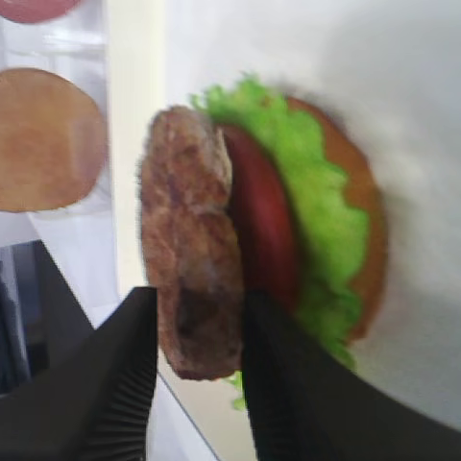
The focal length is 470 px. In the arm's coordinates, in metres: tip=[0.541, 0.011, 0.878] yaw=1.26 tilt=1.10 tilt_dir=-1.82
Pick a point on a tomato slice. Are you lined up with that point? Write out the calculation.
Tomato slice: pixel (266, 230)
Going straight down, the gripper lands at: (204, 312)
Offset right in the image ≈ -0.005 m (measured in the arm's xy plane; from this camera angle, the point appears right of the landing spot)
Offset up in the image ≈ 0.017 m
Image right, in the arm's axes = (cos(yaw), sin(yaw)) = (cos(1.26), sin(1.26)) = (0.306, 0.952)
Image up, in the arm's axes = (-sin(yaw), cos(yaw)) = (-0.952, 0.306)
Move = offset right × image right + offset up × image up = -0.005 × (0.306, 0.952) + 0.017 × (-0.952, 0.306) = (-0.018, 0.000) m
New position = tip + move = (0.541, 0.011) + (-0.018, 0.000) = (0.523, 0.011) m
Distance to move = √((-0.018)² + 0.000²) = 0.018 m
Lined up (within 0.02 m)? 0.018 < 0.02, so yes
